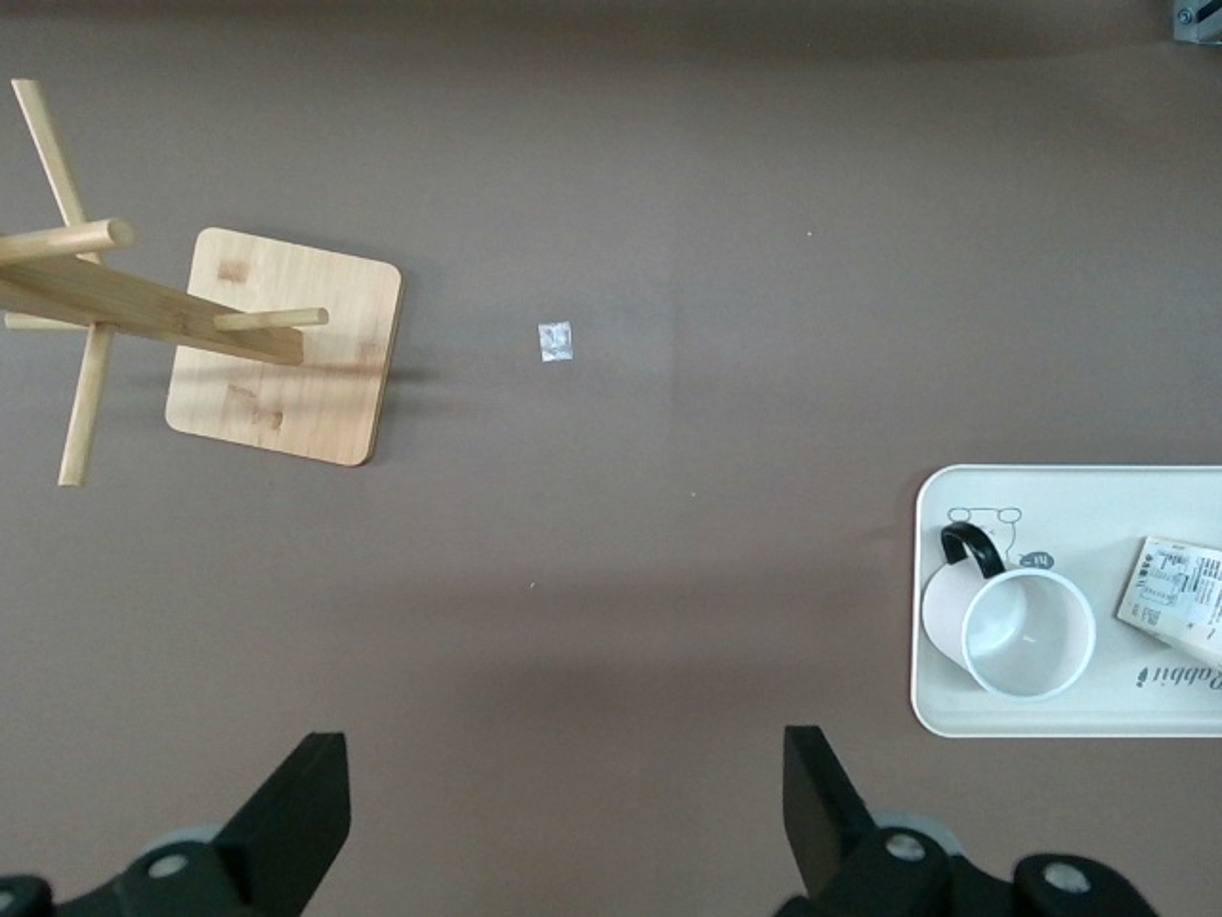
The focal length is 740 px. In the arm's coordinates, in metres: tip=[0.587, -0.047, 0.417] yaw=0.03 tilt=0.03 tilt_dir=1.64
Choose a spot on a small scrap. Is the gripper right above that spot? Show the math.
Small scrap: pixel (554, 339)
Where the gripper would land: (605, 514)
Offset right in the image ≈ -0.038 m
Offset up in the image ≈ 0.138 m
Image right, in the arm's axes = (cos(yaw), sin(yaw)) = (cos(0.03), sin(0.03)) = (1.000, 0.030)
Image up, in the arm's axes = (-sin(yaw), cos(yaw)) = (-0.030, 1.000)
Move = offset right · image right + offset up · image up = -0.038 · (1.000, 0.030) + 0.138 · (-0.030, 1.000) = (-0.042, 0.137) m
New position = tip + move = (0.587, -0.047) + (-0.042, 0.137) = (0.545, 0.090) m
Length of the move = √((-0.042)² + 0.137²) = 0.143 m
Lined up (within 0.02 m)? 0.143 ≥ 0.02, so no
